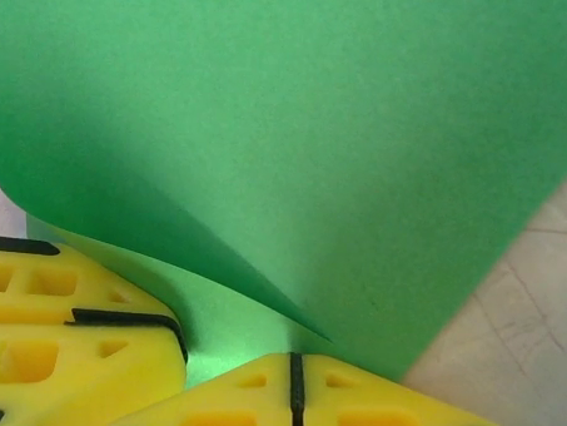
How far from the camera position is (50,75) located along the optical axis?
0.326 ft

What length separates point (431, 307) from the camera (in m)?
0.072

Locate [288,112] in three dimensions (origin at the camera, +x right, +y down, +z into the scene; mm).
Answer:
(1, -15, 71)

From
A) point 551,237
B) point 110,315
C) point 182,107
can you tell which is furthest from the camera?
point 110,315

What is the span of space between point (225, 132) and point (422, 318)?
0.042 metres

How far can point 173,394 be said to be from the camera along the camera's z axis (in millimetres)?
105

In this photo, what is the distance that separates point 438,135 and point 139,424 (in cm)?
5.5

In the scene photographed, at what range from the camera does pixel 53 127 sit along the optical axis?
0.106 meters

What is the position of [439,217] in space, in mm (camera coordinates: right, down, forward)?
(21, 1, 65)

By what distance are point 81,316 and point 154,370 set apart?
19 mm

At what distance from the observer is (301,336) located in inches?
3.52

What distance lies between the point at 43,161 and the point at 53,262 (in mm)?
24

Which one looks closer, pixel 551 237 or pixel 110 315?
pixel 551 237

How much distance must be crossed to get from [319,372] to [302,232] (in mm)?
23

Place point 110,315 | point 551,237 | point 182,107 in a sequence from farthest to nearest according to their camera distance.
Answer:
point 110,315
point 182,107
point 551,237

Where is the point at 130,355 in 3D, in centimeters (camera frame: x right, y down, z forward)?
(-2.9, 2.7, 9.4)

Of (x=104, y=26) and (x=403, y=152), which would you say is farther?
(x=104, y=26)

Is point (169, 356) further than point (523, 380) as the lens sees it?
Yes

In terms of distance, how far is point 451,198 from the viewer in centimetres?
6.3

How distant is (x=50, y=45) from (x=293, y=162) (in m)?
0.057

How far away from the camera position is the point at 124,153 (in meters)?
0.096

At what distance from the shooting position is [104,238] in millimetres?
114

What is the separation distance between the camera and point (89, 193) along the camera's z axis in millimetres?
109
